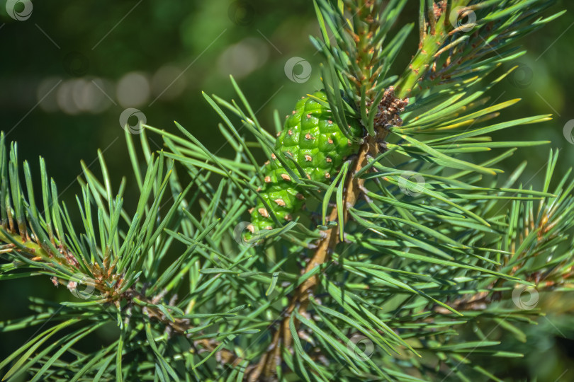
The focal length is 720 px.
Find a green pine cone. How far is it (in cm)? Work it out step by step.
Position in the image: (308, 154)
Opposite edges: (249, 238), (331, 113)
Span in pixels = sqrt((331 - 249)^2 + (238 - 113)^2) = 149 px
Real span: about 4.2 cm
Distance = focal length * real span / span in pixels = 720 * 4.2 / 149 = 20.3 cm
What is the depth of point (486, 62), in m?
0.210
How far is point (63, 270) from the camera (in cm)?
19.7
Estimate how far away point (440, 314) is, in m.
0.237
